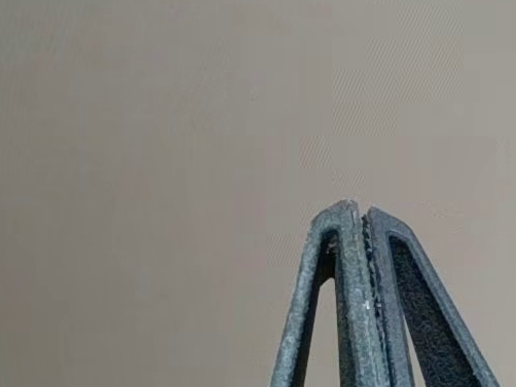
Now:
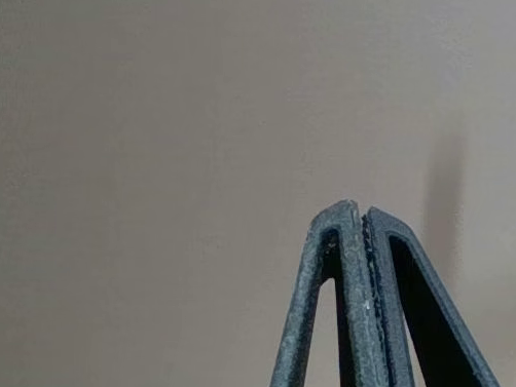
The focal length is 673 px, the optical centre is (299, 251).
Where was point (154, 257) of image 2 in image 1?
out of view
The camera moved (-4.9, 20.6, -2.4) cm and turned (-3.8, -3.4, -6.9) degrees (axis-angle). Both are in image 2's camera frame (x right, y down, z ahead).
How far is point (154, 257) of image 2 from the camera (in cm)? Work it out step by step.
Same point in image 1: out of view, so can't triangulate
Depth by eye ≈ 50.6 cm
